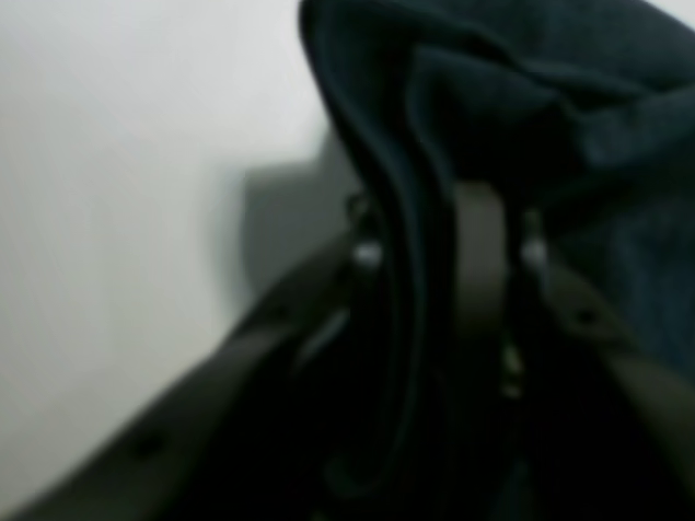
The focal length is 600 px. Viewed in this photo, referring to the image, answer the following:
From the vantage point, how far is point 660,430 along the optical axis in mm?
61

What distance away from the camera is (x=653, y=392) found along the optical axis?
67 millimetres

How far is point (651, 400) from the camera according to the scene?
0.066 meters

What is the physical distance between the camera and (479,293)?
0.097 metres

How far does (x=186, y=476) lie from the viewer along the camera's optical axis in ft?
0.204

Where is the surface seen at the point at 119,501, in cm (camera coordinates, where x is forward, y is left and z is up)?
(5.9, 2.1, -2.3)

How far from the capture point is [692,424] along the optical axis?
6.2cm

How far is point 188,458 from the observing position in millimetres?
65

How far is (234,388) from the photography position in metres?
0.075

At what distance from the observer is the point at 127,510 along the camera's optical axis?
58 millimetres
